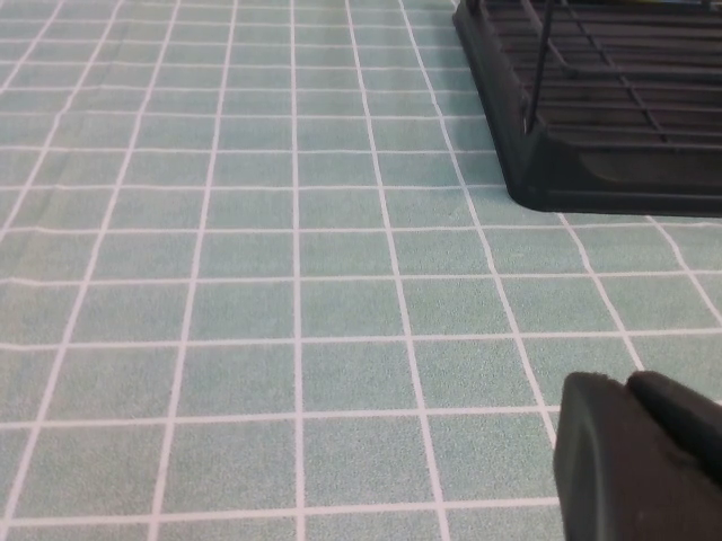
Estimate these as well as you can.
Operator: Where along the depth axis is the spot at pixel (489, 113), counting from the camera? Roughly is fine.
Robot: 46 centimetres.
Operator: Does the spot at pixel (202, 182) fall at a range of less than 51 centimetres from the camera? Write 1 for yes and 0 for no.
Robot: 1
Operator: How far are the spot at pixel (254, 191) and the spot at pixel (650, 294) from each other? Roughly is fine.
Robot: It's about 22 centimetres.
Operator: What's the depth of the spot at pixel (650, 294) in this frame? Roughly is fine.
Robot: Around 33 centimetres.
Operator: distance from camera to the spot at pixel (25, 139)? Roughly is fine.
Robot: Somewhere near 44 centimetres.
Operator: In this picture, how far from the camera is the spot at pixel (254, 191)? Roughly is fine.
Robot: Around 40 centimetres.
